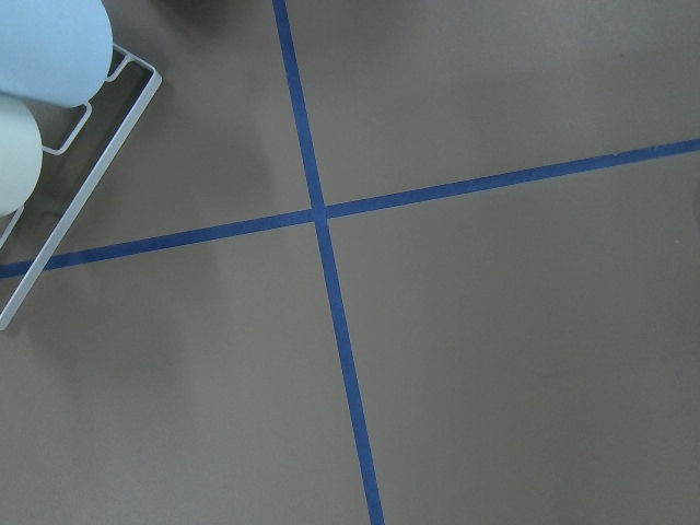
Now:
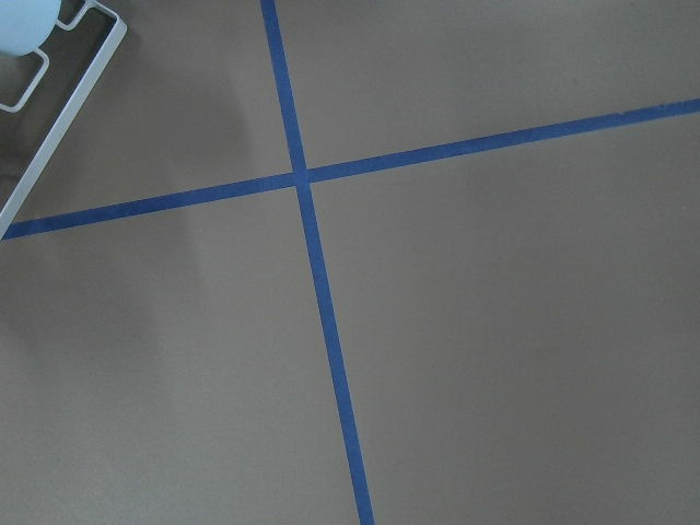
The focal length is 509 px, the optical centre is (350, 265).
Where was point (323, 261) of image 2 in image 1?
[339, 291]
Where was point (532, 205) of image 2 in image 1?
[534, 238]
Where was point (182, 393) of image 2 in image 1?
[206, 415]
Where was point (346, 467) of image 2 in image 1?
[360, 487]
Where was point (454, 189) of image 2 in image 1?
[461, 224]
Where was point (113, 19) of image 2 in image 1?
[150, 71]
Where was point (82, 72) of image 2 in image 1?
[121, 119]
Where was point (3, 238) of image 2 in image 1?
[44, 269]
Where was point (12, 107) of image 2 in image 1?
[57, 150]
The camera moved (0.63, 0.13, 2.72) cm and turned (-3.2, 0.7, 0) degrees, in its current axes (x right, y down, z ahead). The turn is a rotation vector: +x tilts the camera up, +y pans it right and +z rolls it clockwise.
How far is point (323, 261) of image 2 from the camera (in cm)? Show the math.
Match in image 1: (339, 291)
Lens distortion: small
With the camera's turn undone = (339, 291) rotated by (3.2, -0.7, 0) degrees = (333, 263)
Disparity in x = 333 − 323 = 10 px
Pixels from centre = 333 − 350 = -17 px
Depth = (focal length × move right − pixels from centre × move ahead) / disparity = (509 × 0.63 − (-17) × 2.72) / 10 = (320.67 − (-46.24)) / 10 = 366.91 / 10 = 36.7 cm
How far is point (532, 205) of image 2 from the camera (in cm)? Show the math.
Match in image 1: (534, 238)
Lens distortion: small
With the camera's turn undone = (534, 238) rotated by (3.2, -0.7, 0) degrees = (528, 210)
Disparity in y = 210 − 205 = 5 px, too small to triangulate
Depth by eye ≈ 37.3 cm
